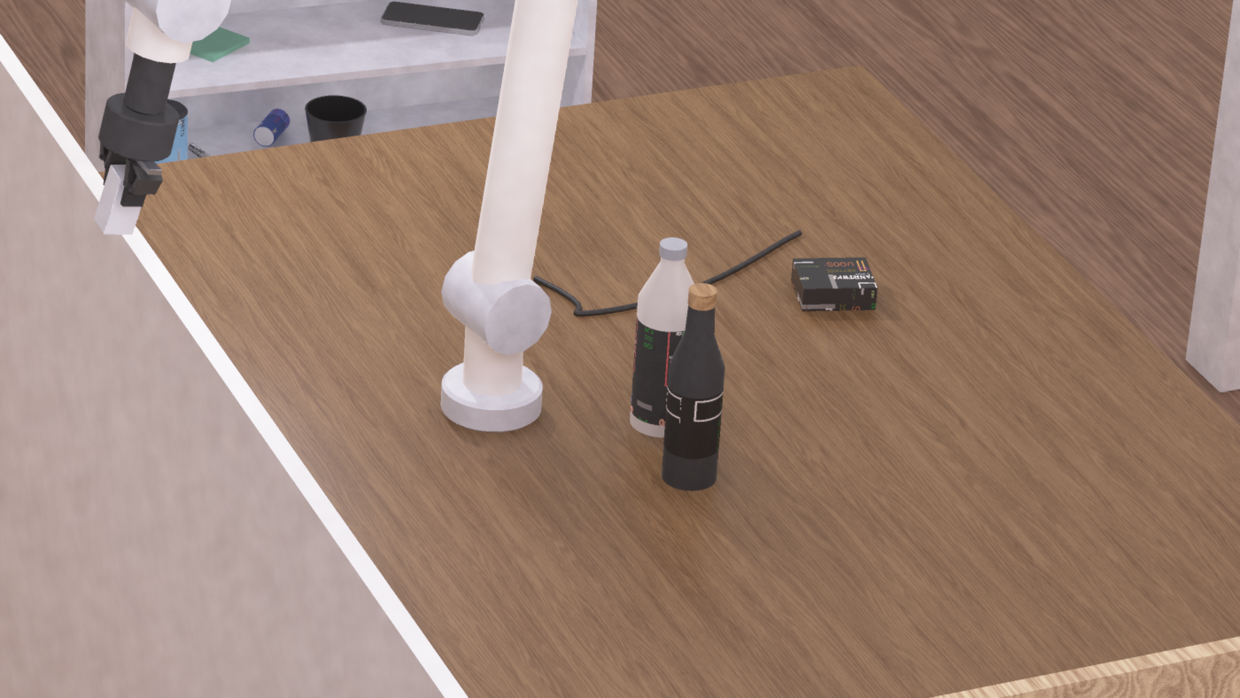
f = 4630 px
Input: Guess how far the box near (112,206) is from the lens. Measure in feet.
Output: Roughly 15.5 feet.
Input: what depth is the bottle near (694,399) at
Measure in feet.
Output: Maybe 16.2 feet.
Input: Depth reading at the surface at (187,511)? Measure in feet.
Output: The depth is 15.9 feet.
Input: Say the depth of the surface at (479,538). Measure in feet.
Output: The surface at (479,538) sits about 16.1 feet away.
